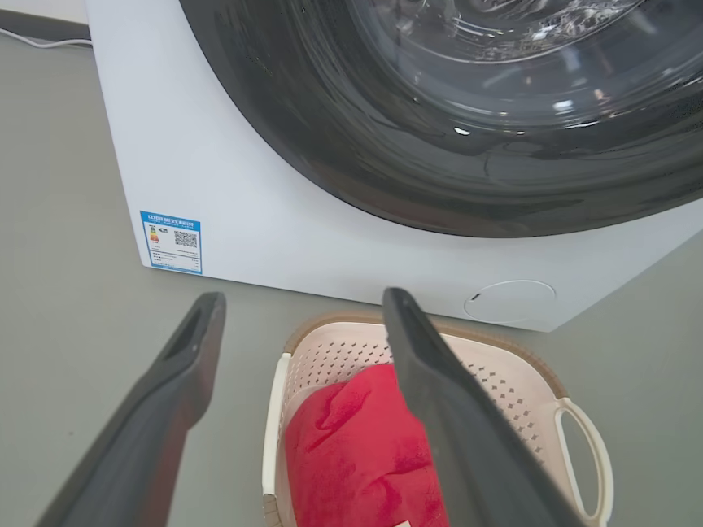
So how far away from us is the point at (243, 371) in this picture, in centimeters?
48.1 centimeters

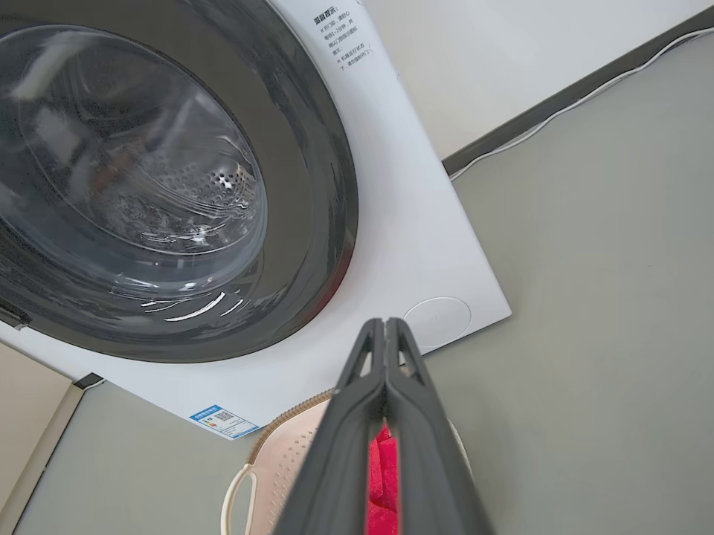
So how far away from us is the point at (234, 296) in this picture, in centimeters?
46.8 centimeters

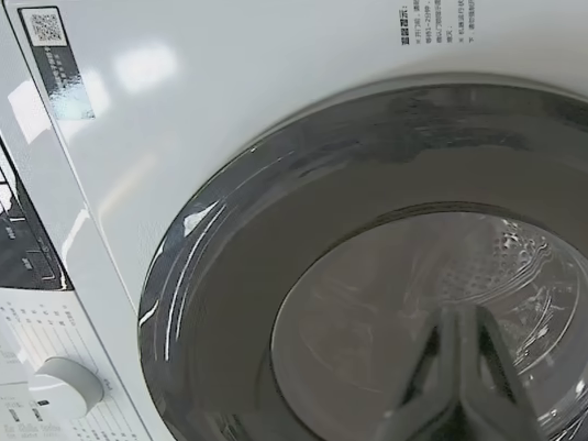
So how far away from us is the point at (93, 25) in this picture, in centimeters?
36.5 centimeters

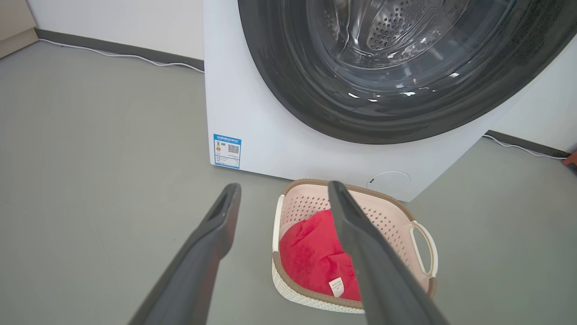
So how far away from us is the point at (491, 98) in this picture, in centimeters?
35.9 centimeters

